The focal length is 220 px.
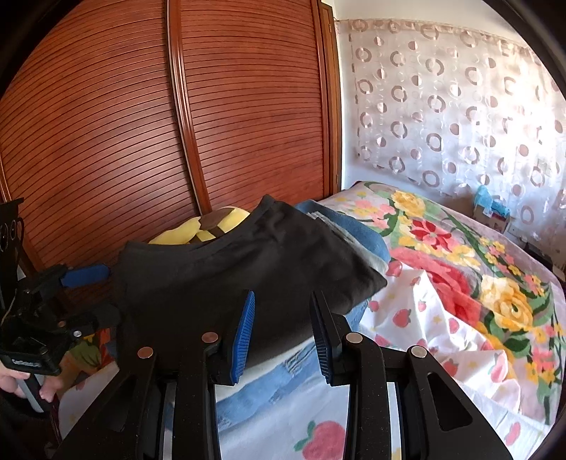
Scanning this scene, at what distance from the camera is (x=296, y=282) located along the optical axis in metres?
0.170

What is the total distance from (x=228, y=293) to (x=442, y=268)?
2.381 ft

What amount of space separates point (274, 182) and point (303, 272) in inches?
32.34

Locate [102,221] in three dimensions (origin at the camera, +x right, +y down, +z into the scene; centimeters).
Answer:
(-57.1, -7.4, 54.1)

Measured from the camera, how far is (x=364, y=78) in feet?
4.448

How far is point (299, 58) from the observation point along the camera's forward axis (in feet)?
2.357

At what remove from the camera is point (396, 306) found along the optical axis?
47.6cm

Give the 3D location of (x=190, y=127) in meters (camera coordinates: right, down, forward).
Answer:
(-0.291, -0.377, 0.604)

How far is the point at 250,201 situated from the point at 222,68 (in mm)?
545

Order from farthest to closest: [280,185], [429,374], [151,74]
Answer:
1. [280,185]
2. [151,74]
3. [429,374]

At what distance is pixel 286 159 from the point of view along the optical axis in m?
0.930

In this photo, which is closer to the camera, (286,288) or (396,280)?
(286,288)

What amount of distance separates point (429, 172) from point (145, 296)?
73.19 inches

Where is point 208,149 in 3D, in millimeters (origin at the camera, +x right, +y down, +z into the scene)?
(-246, -325, 686)

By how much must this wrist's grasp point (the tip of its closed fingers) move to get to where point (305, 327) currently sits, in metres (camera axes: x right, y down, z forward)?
(0.015, 0.018, 0.010)

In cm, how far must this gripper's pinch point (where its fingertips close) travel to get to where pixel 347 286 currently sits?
5.8

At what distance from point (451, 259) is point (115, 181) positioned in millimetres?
1160

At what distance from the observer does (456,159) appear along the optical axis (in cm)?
115.2

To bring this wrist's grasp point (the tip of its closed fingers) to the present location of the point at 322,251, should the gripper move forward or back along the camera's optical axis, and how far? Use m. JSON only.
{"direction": "forward", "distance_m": 0.061}

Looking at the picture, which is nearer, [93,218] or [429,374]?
[429,374]

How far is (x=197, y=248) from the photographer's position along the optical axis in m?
0.194

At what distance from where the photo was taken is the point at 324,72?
0.832 m

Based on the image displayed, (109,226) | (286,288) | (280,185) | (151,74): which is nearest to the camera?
(286,288)

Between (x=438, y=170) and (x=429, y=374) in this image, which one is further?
(x=438, y=170)

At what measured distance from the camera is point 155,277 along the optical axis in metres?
0.170

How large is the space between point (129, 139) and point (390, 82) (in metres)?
1.754

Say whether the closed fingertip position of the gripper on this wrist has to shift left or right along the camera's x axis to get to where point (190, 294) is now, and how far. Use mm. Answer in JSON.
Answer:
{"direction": "left", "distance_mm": 72}
